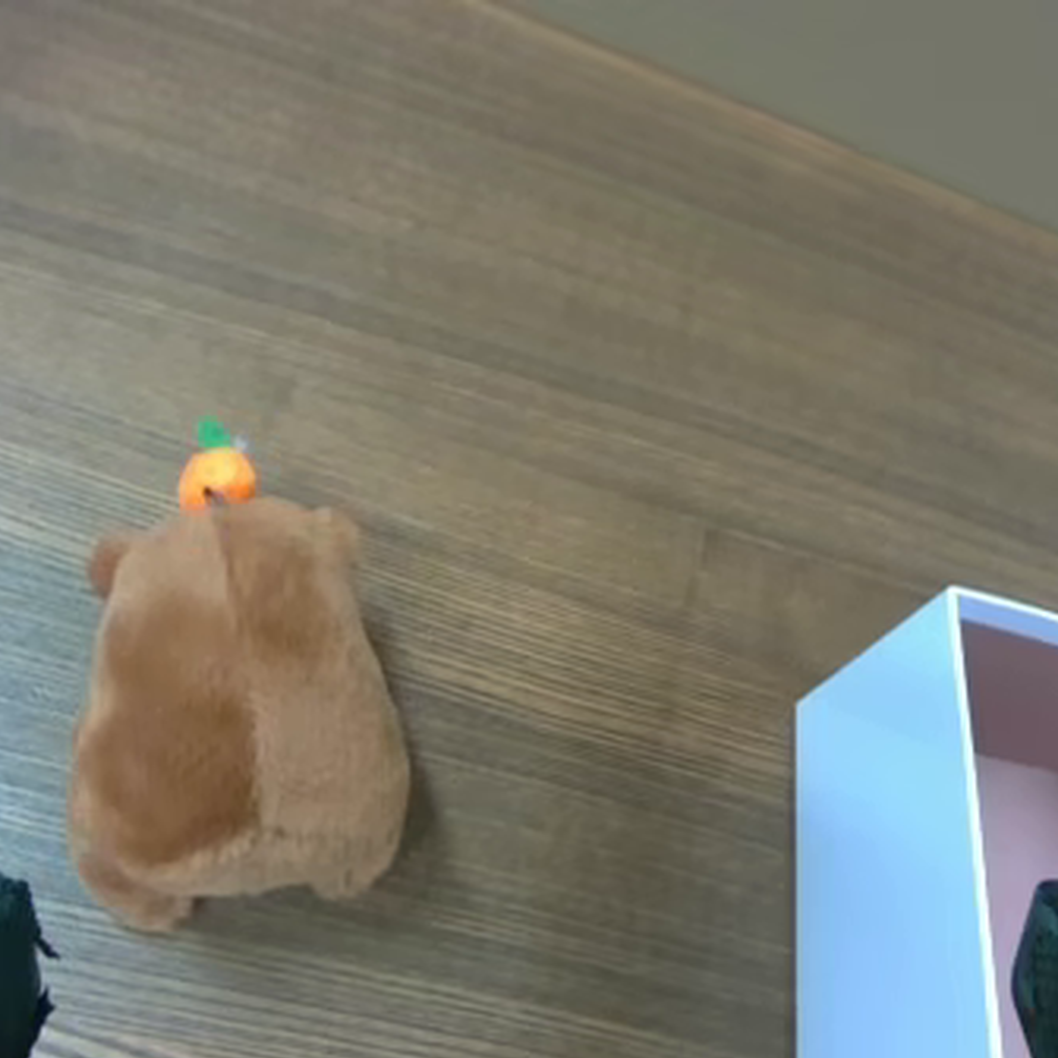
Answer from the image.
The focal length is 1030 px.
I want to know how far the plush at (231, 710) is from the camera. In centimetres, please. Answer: approx. 21.9 centimetres
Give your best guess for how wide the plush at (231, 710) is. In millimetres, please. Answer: approx. 70 millimetres
